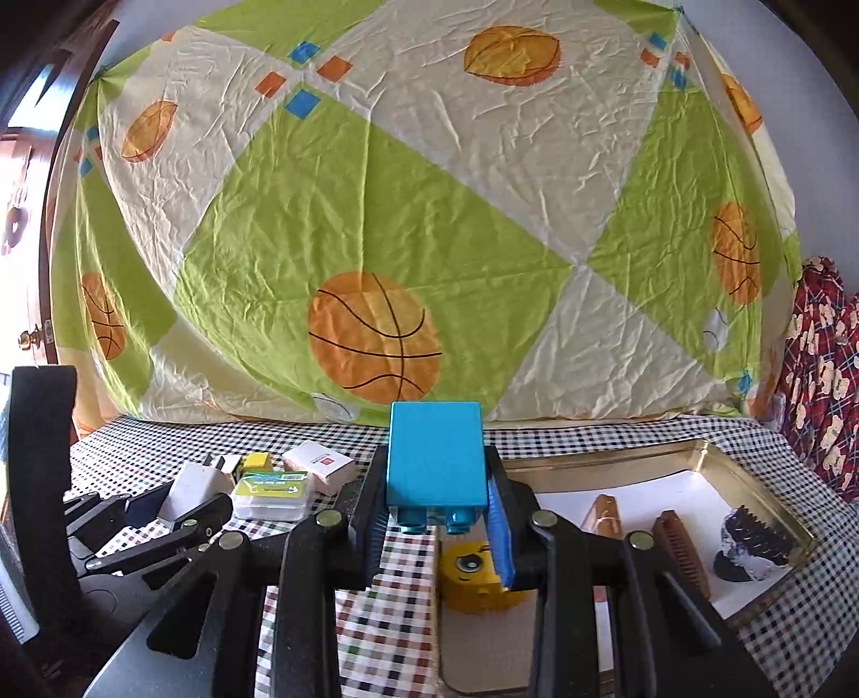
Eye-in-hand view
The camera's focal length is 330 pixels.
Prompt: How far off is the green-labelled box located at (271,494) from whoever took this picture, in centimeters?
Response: Approx. 26.0 centimeters

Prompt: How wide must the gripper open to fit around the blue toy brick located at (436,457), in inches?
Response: Approx. 1.2 inches

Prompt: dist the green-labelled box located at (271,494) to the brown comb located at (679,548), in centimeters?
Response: Approx. 34.7 centimeters

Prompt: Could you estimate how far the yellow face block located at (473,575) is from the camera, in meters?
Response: Approx. 0.170 meters

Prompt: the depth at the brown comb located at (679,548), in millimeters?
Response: Approx. 171 millimeters

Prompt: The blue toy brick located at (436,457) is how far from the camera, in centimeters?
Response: Approx. 10.3 centimeters

